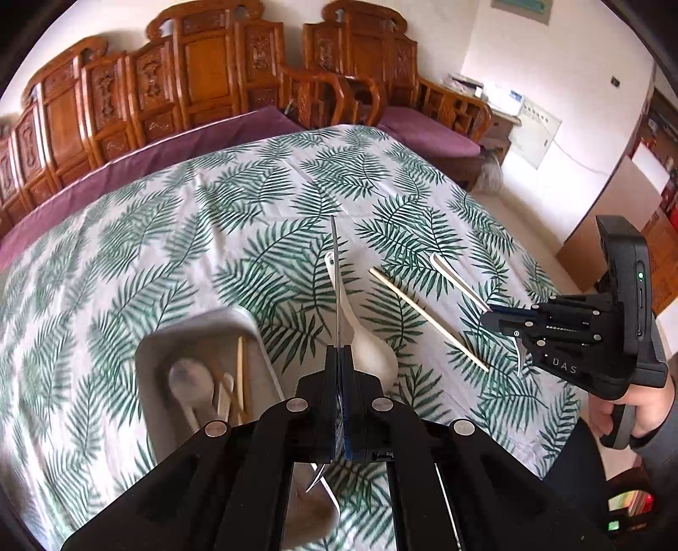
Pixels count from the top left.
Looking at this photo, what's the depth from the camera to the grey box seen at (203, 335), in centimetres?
It's about 22.9 centimetres away.

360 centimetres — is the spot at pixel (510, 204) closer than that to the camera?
yes

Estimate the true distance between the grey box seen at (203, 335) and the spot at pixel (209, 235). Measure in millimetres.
I get 169 millimetres.

